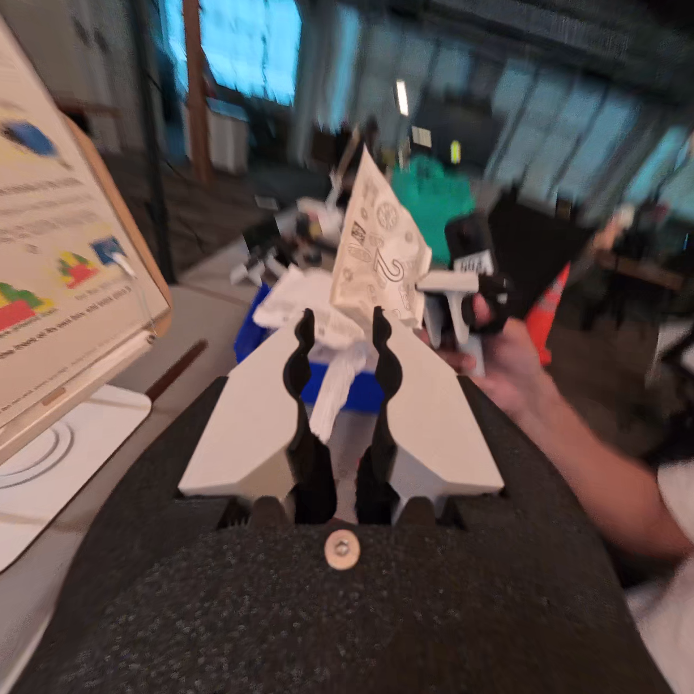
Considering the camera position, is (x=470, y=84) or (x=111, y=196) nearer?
(x=111, y=196)

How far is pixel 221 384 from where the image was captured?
9.2 cm

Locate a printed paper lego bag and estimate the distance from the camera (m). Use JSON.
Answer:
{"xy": [379, 248], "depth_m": 0.179}

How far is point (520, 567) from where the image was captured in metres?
0.049

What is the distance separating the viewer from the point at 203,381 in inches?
18.48

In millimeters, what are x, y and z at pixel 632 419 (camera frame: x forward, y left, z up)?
(1946, -1905, -487)

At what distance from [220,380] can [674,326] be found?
9.374 feet

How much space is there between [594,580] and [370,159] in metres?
0.204

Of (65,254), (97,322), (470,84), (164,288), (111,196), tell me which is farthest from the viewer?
(470,84)

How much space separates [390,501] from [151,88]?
28.07 inches

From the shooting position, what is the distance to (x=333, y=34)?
196.45 inches

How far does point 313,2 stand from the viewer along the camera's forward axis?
4.833 m

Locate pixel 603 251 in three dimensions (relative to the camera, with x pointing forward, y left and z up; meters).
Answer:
(2.867, -2.529, 0.945)

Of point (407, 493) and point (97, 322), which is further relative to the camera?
point (97, 322)

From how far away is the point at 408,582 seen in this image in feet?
0.150

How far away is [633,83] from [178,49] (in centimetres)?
672.1

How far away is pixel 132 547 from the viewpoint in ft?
0.174

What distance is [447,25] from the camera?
4488 millimetres
